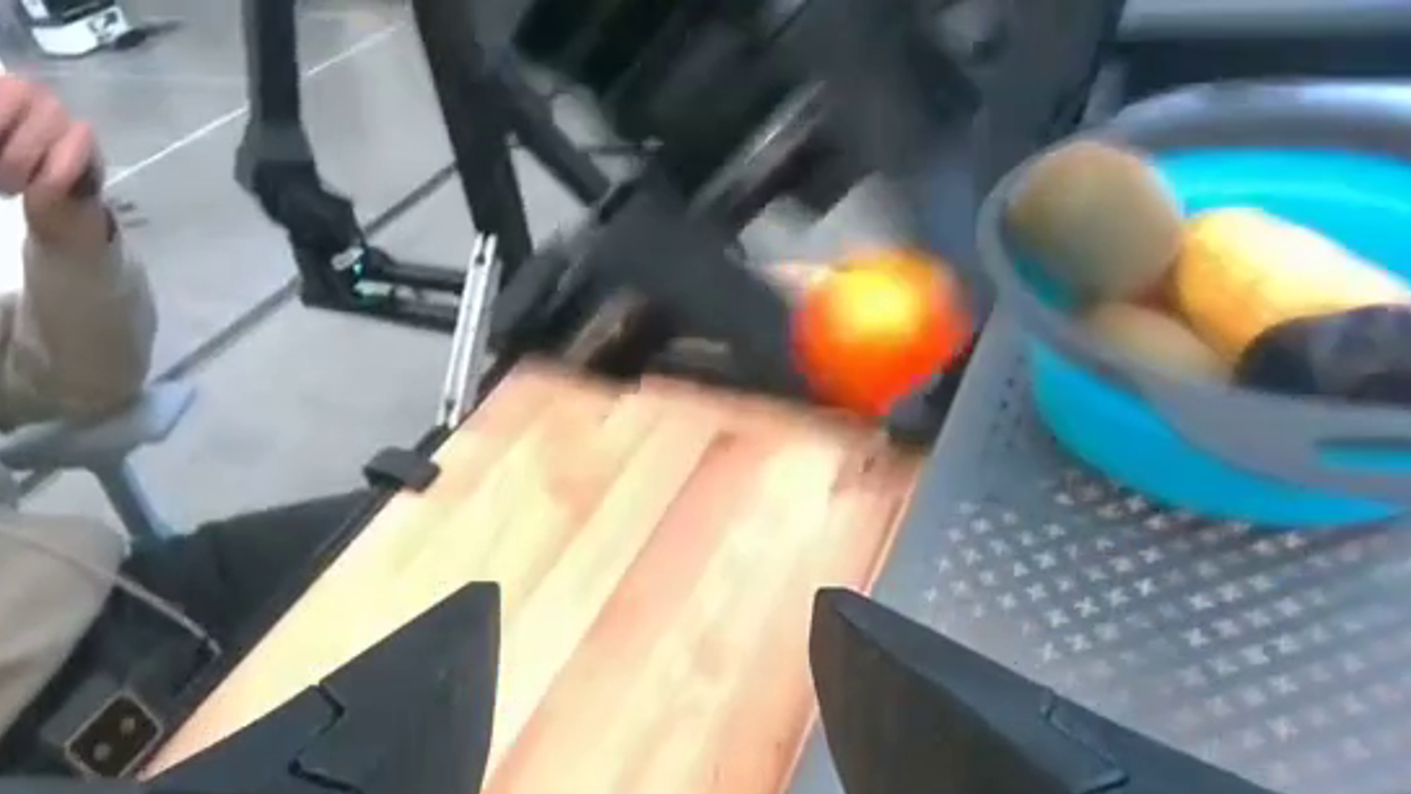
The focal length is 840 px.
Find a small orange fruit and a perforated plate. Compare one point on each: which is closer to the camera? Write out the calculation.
Small orange fruit: pixel (885, 325), depth ≈ 17.3 cm
Perforated plate: pixel (1230, 634), depth ≈ 26.7 cm
Compare the depths: 17.3 < 26.7
Answer: small orange fruit
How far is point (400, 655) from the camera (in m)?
0.081
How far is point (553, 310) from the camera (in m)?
0.253
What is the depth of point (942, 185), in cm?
17.8
